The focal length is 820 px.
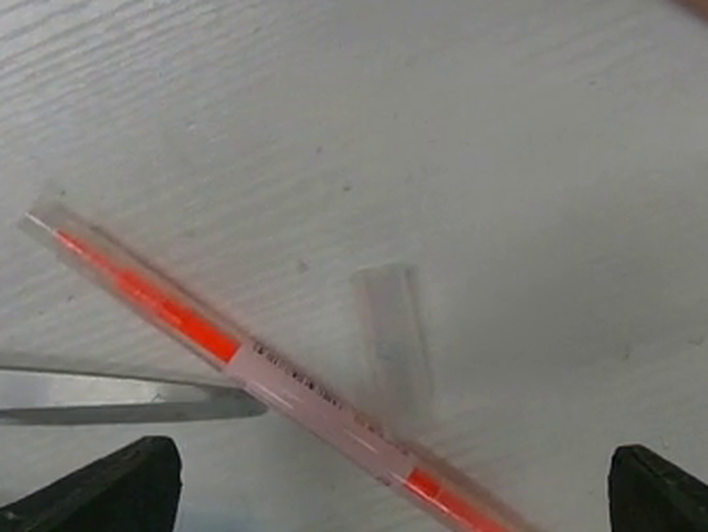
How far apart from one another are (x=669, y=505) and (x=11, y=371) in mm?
144

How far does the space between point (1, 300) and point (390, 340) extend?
0.087 m

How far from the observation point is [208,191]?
0.183 m

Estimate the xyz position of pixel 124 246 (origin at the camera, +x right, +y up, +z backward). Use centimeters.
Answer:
(-5.0, 0.4, -18.5)

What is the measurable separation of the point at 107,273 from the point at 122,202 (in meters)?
0.016

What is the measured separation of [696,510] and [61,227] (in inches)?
5.55

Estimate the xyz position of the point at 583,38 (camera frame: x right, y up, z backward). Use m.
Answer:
(0.049, 0.048, -0.177)

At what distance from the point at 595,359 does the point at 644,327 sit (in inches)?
0.52

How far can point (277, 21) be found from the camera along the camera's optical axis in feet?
0.581

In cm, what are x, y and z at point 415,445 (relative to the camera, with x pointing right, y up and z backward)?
(1.5, -4.3, -19.1)

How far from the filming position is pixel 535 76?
0.178 m

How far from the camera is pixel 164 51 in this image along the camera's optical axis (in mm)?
178

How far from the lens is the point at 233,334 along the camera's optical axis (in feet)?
0.611

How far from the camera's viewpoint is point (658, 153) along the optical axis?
180mm

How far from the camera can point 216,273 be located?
18.5 centimetres

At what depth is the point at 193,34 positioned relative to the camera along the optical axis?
0.583 ft

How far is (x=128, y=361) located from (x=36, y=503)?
0.267 ft

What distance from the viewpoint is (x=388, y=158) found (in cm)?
18.1
